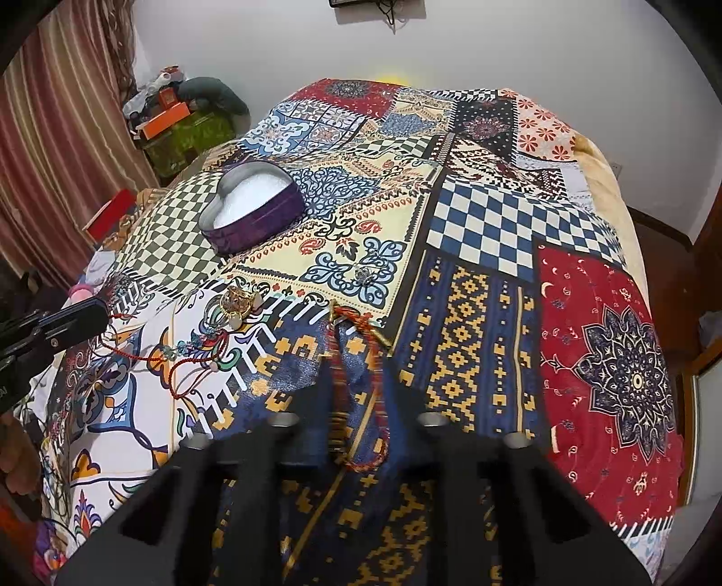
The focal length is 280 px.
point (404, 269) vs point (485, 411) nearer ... point (485, 411)
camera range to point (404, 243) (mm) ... 176
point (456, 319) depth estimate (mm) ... 152
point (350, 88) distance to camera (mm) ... 555
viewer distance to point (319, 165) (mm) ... 285
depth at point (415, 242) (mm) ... 177
